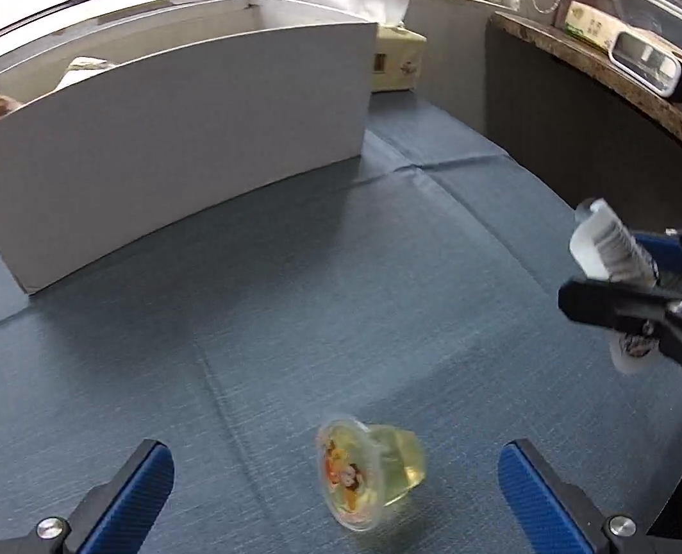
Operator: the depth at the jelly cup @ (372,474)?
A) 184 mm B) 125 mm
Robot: B
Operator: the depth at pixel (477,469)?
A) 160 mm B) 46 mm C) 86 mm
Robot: A
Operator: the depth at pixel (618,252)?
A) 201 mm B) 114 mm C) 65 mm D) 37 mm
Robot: B
